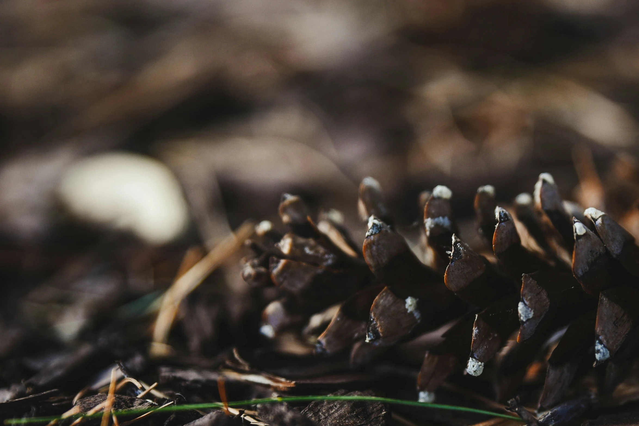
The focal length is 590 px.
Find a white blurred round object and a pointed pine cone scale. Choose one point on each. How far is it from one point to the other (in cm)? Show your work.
White blurred round object: pixel (126, 196), depth ≈ 17.3 cm
Pointed pine cone scale: pixel (568, 359), depth ≈ 9.5 cm
Difference across the image ≈ 10.0 cm
Depth difference = 17.3 − 9.5 = 7.8 cm
Straight-line distance = √(difference across the image² + depth difference²) = √(10.0² + 7.8²) = 12.7 cm
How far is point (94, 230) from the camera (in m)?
0.171
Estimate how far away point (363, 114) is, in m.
0.203
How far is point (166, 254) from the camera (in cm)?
16.6
